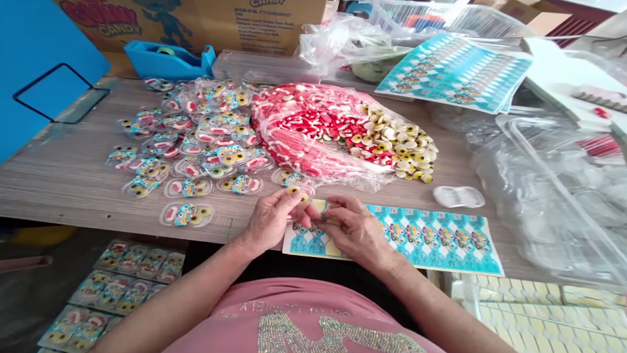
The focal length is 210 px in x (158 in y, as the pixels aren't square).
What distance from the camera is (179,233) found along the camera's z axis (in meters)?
0.318

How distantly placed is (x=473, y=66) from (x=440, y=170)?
0.316 m

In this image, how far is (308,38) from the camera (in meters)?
0.392

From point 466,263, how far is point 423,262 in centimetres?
6.9

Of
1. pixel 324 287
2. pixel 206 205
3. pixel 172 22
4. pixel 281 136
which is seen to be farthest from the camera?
pixel 172 22

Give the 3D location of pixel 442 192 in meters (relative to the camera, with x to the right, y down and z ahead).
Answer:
(0.233, 0.036, 0.430)

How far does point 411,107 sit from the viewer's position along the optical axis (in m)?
0.593

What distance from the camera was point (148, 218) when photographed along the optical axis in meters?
0.314

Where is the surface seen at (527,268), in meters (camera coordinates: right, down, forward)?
(0.324, 0.183, 0.395)

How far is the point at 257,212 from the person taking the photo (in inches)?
11.66

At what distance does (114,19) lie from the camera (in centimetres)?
39.4

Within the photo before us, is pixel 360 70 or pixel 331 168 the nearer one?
pixel 331 168

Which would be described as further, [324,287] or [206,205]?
[206,205]

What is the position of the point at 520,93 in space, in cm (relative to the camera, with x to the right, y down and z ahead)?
(48.6, -26.5, 54.5)

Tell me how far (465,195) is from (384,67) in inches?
17.12

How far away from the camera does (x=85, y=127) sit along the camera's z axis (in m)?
0.376

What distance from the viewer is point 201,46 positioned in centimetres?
48.1

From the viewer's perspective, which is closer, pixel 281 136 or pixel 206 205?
pixel 206 205

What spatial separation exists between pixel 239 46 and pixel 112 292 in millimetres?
852

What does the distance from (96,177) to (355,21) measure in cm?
76.3

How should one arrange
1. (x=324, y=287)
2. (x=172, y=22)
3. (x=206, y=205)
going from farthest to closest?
1. (x=172, y=22)
2. (x=206, y=205)
3. (x=324, y=287)

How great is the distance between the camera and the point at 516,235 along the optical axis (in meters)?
0.424

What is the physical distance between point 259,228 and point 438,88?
18.97 inches
